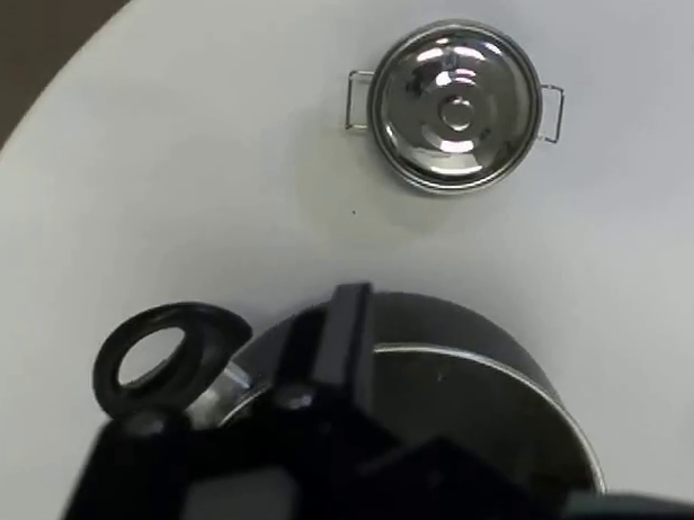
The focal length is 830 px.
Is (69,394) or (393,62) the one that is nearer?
(393,62)

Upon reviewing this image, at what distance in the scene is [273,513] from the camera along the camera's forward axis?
11.6cm

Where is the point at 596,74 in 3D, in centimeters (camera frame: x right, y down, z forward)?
(16.0, -11.9, 51.2)

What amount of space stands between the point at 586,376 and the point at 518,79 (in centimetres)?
22.3

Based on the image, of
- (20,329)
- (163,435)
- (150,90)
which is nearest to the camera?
(163,435)

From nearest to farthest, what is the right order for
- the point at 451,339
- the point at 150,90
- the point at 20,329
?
the point at 451,339 < the point at 150,90 < the point at 20,329

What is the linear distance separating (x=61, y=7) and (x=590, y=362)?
3.367 ft

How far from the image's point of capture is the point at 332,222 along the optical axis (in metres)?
0.542

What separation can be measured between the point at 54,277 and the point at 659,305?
0.402 metres

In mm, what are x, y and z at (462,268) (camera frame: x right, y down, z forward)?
(78, 6, 553)

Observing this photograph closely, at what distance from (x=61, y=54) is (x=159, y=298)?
34.25 inches

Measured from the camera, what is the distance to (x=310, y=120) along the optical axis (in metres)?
0.519

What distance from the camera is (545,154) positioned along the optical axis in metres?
0.528

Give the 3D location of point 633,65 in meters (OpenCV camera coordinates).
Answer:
(0.184, -0.125, 0.510)

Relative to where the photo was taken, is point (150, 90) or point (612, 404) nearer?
point (150, 90)

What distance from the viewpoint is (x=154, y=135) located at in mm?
522

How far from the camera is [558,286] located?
55.5 cm

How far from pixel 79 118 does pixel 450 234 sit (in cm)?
24.0

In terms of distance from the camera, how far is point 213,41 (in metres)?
0.502

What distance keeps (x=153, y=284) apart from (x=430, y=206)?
186 millimetres

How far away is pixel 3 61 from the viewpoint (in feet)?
4.278

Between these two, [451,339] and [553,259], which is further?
[553,259]

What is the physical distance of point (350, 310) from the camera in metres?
0.147
